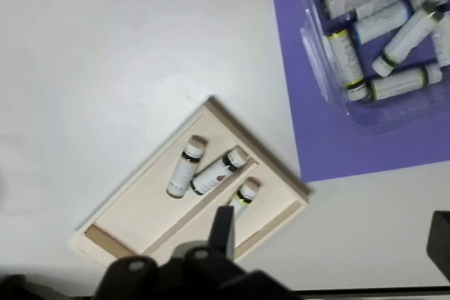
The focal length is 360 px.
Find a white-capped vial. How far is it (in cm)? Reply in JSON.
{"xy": [346, 58], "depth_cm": 38.5}
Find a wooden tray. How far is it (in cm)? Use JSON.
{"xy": [143, 222], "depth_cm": 50.7}
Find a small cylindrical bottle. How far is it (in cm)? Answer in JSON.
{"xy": [245, 195], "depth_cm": 46.4}
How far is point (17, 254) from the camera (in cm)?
53.4
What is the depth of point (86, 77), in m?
0.421
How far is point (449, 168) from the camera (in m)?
0.472
